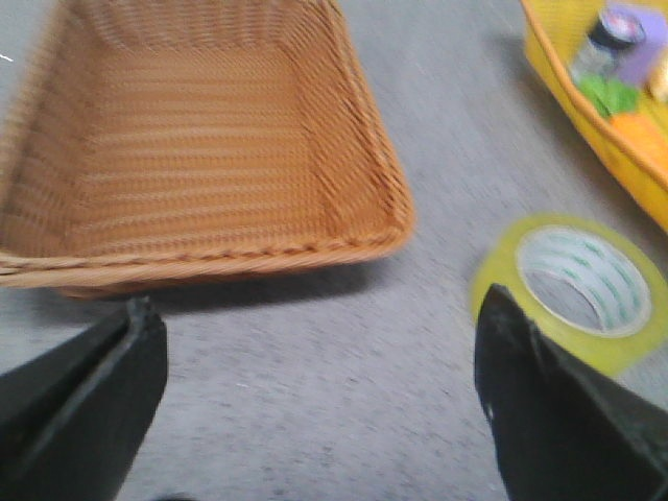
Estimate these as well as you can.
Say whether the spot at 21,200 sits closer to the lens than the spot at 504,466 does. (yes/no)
no
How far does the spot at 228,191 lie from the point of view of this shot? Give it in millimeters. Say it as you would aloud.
three hundred sixty-six millimetres
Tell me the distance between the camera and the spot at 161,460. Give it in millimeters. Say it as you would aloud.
two hundred fifty-nine millimetres
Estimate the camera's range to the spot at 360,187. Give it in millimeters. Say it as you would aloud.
three hundred forty-two millimetres
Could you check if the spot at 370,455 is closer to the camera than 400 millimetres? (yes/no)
yes
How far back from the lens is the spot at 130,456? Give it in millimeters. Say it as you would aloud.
ninety-two millimetres
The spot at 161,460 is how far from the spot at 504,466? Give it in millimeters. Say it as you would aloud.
two hundred fourteen millimetres
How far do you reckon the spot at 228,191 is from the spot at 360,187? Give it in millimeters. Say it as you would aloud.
ninety-seven millimetres
